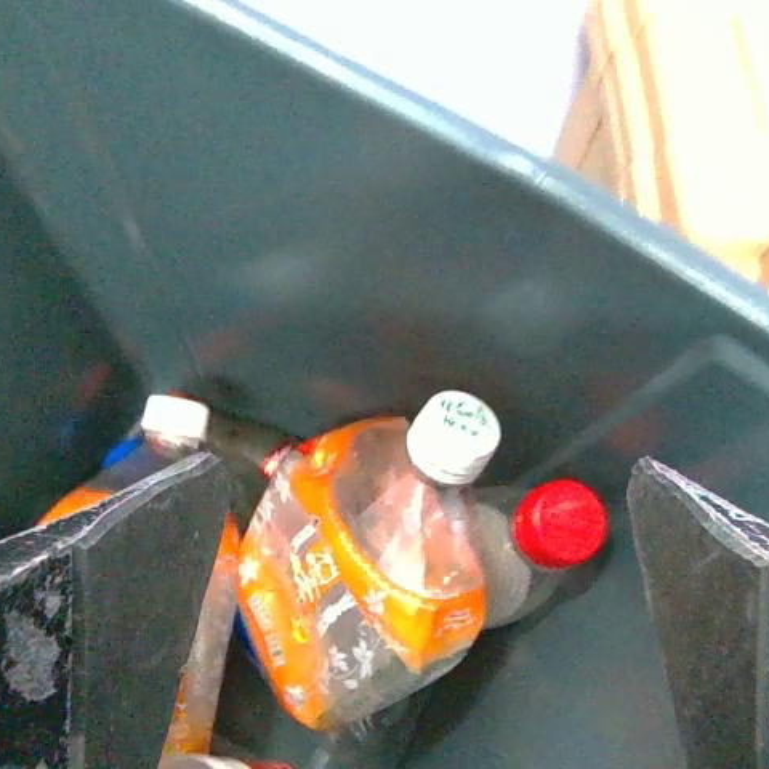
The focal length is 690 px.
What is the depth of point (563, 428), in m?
0.26
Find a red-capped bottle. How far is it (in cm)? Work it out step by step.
Pixel: (559, 523)
Edge pixels: (480, 559), (603, 543)
Span in the image = √((603 - 480)² + (559 - 543)²) = 124 px
Physical span ≈ 5.0 cm
Depth = focal length × physical span / span in the image = 690 × 5.0 / 124 = 27.8 cm
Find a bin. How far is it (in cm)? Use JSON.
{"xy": [417, 273], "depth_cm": 22.2}
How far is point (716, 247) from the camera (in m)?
0.36
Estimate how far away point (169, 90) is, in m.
0.20
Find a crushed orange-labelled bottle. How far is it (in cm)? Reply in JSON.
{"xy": [362, 561], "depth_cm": 26.4}
